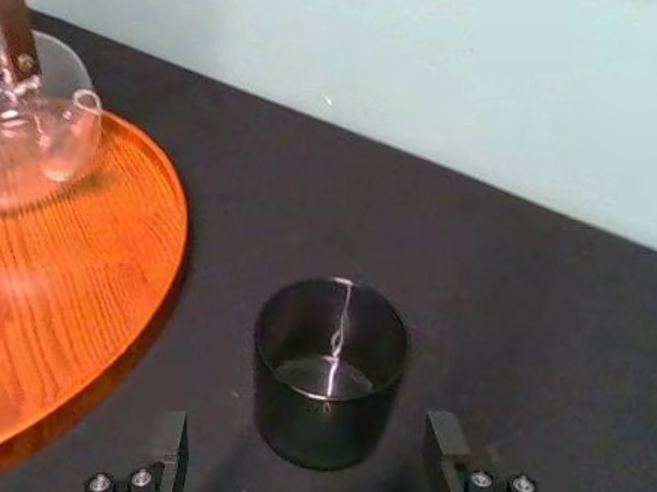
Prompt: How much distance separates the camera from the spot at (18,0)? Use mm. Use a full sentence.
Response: The distance from the camera to the spot at (18,0) is 291mm.

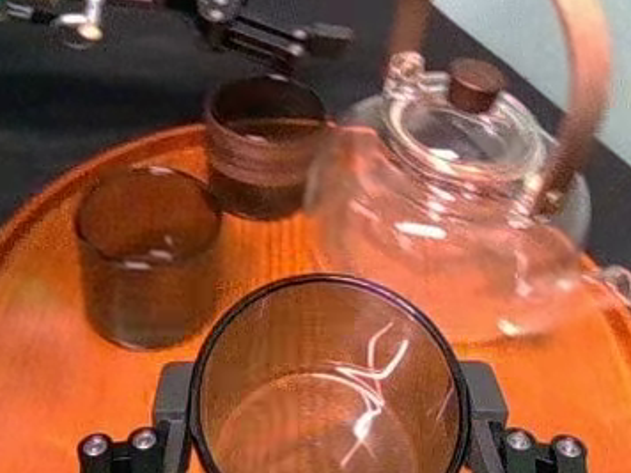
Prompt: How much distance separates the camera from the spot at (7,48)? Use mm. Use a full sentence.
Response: The distance from the camera to the spot at (7,48) is 512mm.

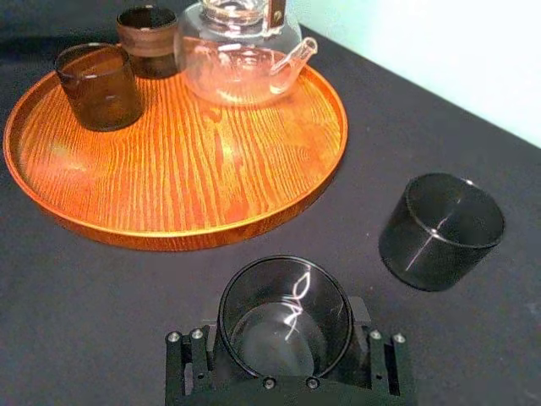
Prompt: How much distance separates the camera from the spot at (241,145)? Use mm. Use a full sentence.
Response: The distance from the camera to the spot at (241,145) is 325mm.

